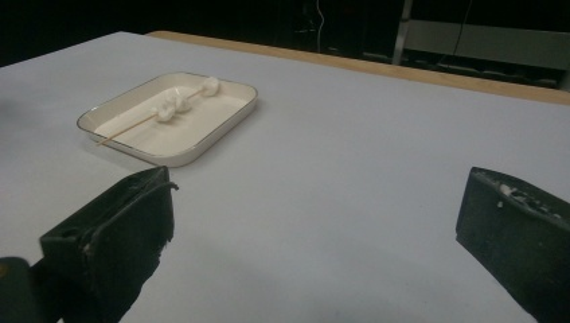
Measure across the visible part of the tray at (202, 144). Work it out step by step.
Physical size ≈ 15.7 cm
Edge pixels: (114, 149), (244, 84)
Size in pixels = √((244 − 114)² + (149 − 84)²) = 145 px
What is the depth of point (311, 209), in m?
0.22
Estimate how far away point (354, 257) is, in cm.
18.4
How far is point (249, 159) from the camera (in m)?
0.27
